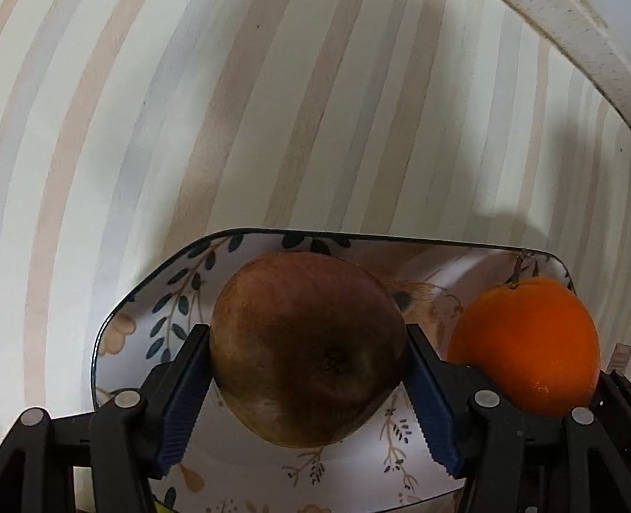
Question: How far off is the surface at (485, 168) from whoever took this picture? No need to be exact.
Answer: 18 centimetres

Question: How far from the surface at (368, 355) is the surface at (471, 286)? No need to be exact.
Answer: 10 centimetres

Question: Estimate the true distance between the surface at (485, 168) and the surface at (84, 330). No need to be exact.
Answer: 22 centimetres

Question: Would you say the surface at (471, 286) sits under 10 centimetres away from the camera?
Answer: No

